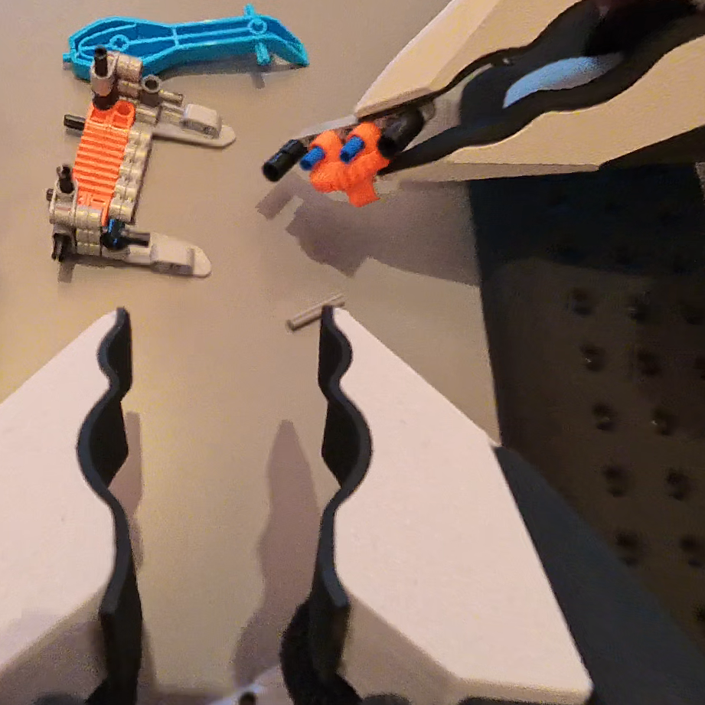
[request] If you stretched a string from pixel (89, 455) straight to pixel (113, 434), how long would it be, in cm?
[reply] About 1.2 centimeters
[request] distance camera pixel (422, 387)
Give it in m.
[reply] About 0.109 meters
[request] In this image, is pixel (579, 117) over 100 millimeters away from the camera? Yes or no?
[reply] Yes
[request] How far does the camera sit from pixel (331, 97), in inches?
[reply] About 10.5 inches
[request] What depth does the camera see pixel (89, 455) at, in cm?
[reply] About 8.5 centimeters
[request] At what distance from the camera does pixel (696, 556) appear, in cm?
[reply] About 22.4 centimeters
